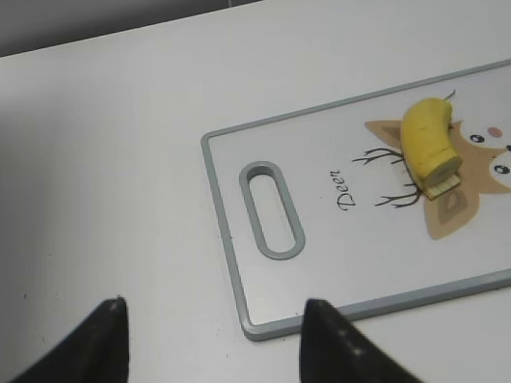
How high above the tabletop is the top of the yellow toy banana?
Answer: Approx. 3.5 cm
